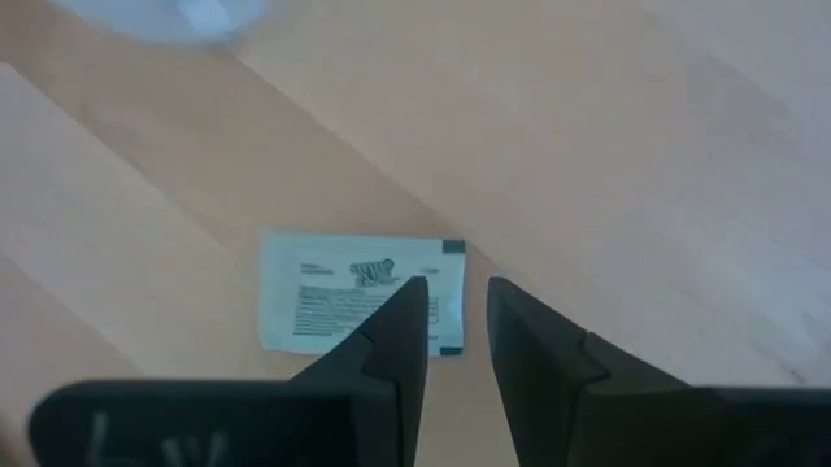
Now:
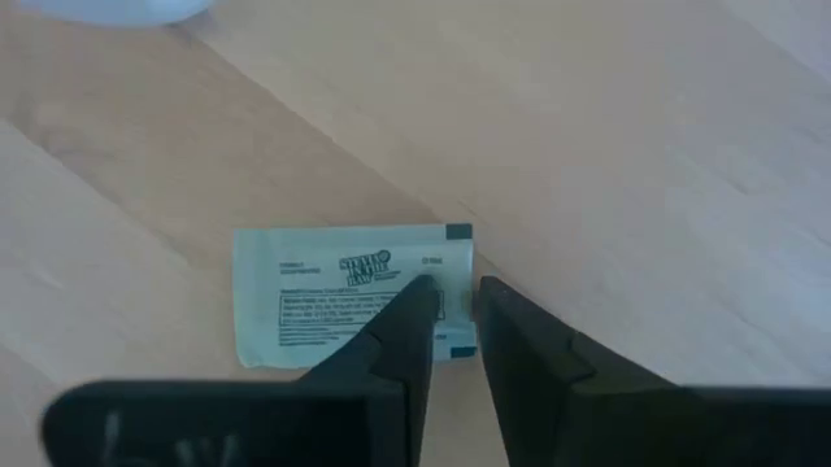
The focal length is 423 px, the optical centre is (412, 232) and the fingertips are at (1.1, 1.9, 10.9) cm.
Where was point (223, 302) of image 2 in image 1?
[252, 293]
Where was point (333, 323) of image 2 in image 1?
[341, 319]
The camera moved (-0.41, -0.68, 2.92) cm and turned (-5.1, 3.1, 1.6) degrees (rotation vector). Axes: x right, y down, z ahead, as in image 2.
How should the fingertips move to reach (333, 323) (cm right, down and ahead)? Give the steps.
Same point in image 1: (341, 319)
Lens distortion: small
With the camera's turn undone = (341, 319) rotated by (5.1, -3.1, -1.6) degrees = (320, 283)
Parallax in y = 283 - 323 = -40 px
Pixels from centre = 283 - 232 = 51 px
Depth = (focal length * move down - pixels from centre * move ahead) / parallax = (423 * (-0.68) - 51 * 2.92) / (-40) = (-287.64 - 148.92) / (-40) = -436.56 / (-40) = 10.9 cm
Right of the camera = (x - centre x) * depth / focal length = (333 - 412) * 10.9 / 423 = -2.0 cm
Down from the camera = (y - centre y) * depth / focal length = (323 - 232) * 10.9 / 423 = 2.3 cm
From the fingertips = (right, down, depth) - fingertips = (-2.0, 2.3, 10.9) - (1.1, 1.9, 10.9) = (-3.1, 0.4, 0.0) cm
Between the fingers? maybe
